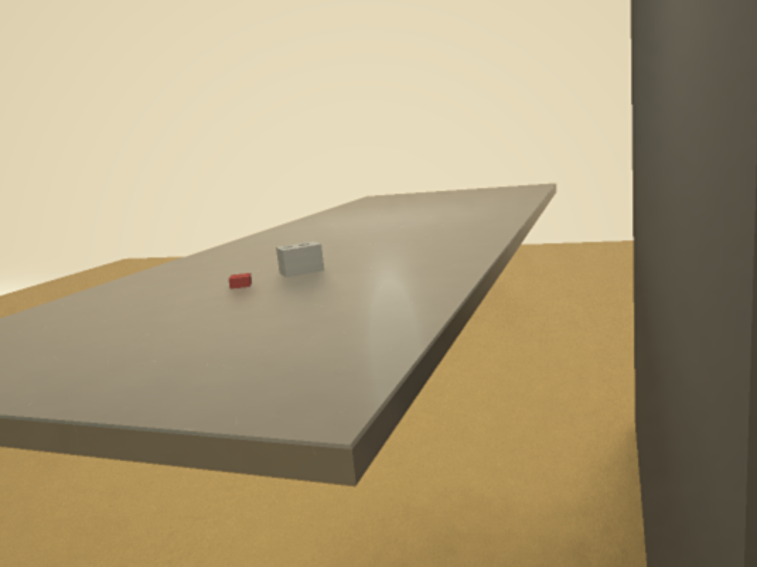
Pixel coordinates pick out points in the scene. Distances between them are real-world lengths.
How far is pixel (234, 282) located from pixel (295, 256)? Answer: 0.10 m
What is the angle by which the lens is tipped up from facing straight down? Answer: 77 degrees
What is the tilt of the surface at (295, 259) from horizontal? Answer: 90 degrees
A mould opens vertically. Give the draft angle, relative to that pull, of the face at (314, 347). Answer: 90 degrees
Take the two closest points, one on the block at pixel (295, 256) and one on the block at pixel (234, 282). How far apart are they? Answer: 0.05 m
